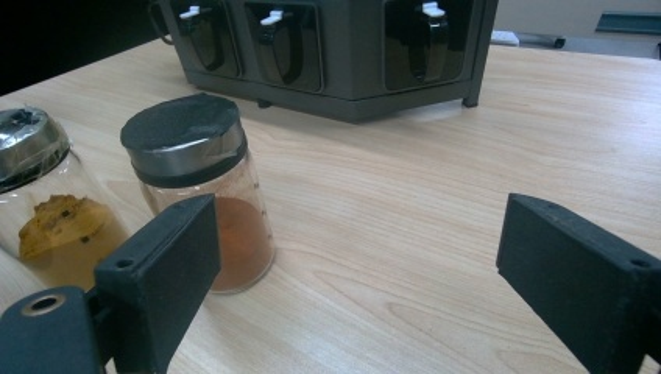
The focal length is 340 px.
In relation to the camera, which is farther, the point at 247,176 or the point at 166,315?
the point at 247,176

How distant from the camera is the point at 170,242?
2.85 inches

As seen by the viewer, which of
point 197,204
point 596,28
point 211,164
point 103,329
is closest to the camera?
point 103,329

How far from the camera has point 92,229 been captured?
0.633 ft

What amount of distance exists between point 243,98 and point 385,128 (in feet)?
0.61

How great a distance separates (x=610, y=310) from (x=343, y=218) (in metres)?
0.19

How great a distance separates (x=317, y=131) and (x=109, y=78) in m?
0.37

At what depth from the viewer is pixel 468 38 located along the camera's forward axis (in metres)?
0.32

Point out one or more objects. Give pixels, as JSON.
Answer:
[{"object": "black-lidded jar", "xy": [205, 187]}]

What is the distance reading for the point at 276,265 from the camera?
227 mm

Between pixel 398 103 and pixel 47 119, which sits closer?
pixel 47 119

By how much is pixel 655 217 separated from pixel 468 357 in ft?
0.59

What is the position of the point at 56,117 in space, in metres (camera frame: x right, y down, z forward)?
(-0.337, -0.087, 0.415)

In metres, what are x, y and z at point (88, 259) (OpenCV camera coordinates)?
(-0.140, 0.041, 0.195)

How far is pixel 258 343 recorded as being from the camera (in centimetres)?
18.8

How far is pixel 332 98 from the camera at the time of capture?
344 mm

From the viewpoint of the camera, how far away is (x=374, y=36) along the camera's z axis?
0.975ft

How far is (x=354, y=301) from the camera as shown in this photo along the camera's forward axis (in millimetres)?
203
